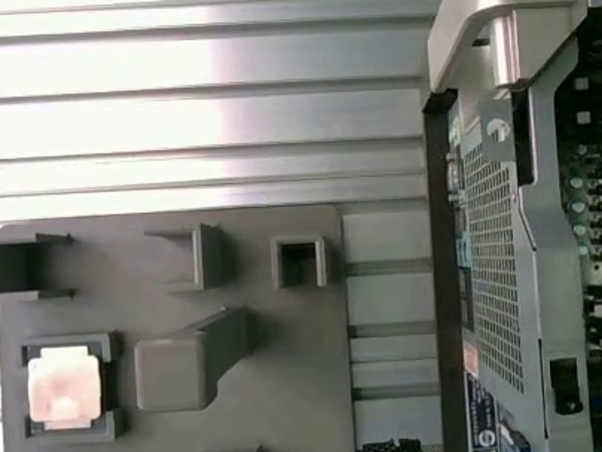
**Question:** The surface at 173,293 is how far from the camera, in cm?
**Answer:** 38 centimeters

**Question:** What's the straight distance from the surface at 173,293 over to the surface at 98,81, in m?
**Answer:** 0.15 meters

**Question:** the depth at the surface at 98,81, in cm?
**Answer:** 40 centimeters

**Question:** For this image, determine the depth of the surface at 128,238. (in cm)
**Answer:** 38 centimeters

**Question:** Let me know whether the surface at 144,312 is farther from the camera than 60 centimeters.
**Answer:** no

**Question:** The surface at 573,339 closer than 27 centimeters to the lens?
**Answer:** yes

